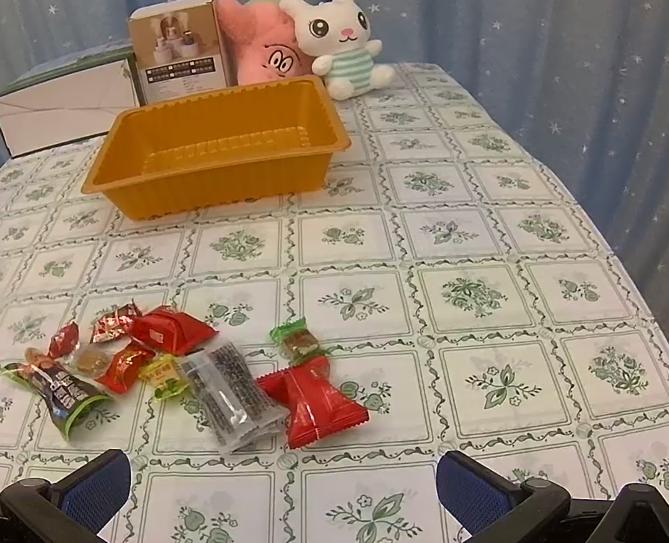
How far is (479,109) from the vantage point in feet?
2.15

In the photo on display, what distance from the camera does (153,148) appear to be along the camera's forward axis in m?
0.59

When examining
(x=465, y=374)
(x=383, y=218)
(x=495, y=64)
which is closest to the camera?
(x=465, y=374)

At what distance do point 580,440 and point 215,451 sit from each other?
9.68 inches

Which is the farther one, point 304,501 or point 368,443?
point 368,443

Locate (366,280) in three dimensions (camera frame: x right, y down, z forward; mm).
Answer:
(27, 8, 393)

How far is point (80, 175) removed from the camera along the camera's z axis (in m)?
0.58

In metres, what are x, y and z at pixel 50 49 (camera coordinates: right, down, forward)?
(-0.681, -0.593, 0.927)

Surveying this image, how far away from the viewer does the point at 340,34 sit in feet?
2.06

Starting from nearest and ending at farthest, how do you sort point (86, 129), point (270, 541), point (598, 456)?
point (270, 541), point (598, 456), point (86, 129)

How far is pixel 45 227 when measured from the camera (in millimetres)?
496

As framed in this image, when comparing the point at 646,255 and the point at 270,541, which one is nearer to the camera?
the point at 270,541

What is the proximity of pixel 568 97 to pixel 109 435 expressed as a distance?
3.265 feet

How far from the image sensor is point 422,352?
13.13 inches

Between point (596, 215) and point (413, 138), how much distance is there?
0.73m

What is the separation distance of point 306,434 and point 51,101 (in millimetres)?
690

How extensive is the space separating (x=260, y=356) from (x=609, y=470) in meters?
0.26

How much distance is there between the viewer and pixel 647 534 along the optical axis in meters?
0.06

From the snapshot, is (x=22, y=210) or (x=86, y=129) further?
(x=86, y=129)

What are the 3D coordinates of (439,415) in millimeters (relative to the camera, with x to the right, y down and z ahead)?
(71, 93, 294)

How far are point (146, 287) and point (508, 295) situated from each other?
0.32 m

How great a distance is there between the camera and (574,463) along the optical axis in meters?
0.26

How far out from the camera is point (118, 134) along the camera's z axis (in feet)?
1.72
